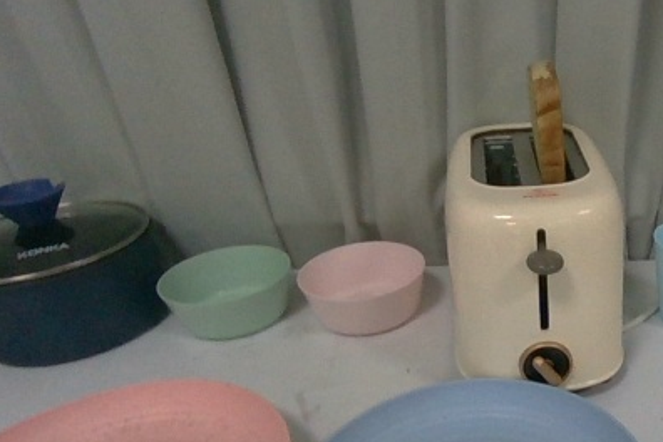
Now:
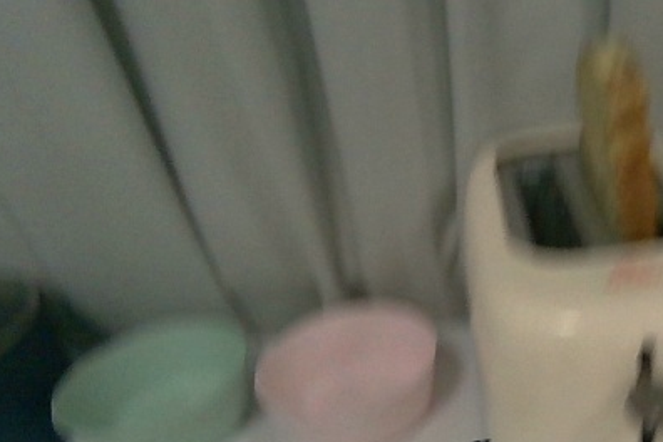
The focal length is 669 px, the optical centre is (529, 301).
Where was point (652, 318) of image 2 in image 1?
[548, 217]
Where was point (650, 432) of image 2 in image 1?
[544, 288]
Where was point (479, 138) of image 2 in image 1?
[466, 128]
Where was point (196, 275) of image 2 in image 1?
[257, 213]
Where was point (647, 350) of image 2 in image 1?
[545, 237]
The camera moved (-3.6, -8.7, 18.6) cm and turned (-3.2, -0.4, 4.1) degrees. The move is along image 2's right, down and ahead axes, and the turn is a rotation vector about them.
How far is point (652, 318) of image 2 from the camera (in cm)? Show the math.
Match in image 1: (548, 217)
Lens distortion: small
Corrected for the turn = (548, 217) rotated by (3.2, 0.4, -4.1) degrees = (545, 177)
Shift in y = 177 - 318 = -141 px
Pixels from centre = 177 - 301 = -124 px
Depth = (focal length * move down - pixels from centre * move ahead) / shift = (669 * (-8.7) - (-124) * 18.6) / (-141) = (-5820.3 - (-2306.4)) / (-141) = -3513.9 / (-141) = 24.9 cm
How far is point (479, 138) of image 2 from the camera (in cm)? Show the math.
Match in image 1: (466, 128)
Lens distortion: small
Corrected for the turn = (466, 128) rotated by (3.2, 0.4, -4.1) degrees = (456, 93)
Shift in y = 93 - 138 = -45 px
Pixels from centre = 93 - 301 = -208 px
Depth = (focal length * move down - pixels from centre * move ahead) / shift = (669 * (-8.7) - (-208) * 18.6) / (-45) = (-5820.3 - (-3868.8)) / (-45) = -1951.5 / (-45) = 43.4 cm
